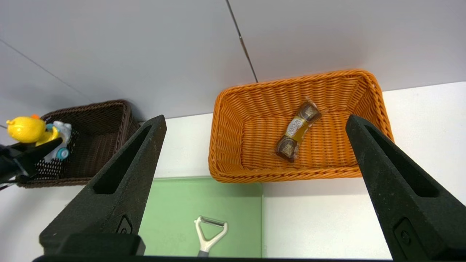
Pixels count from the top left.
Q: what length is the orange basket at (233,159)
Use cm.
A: 29.6 centimeters
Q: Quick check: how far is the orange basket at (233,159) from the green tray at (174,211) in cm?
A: 16.7 centimeters
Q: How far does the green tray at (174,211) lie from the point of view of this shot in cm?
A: 49.4 centimeters
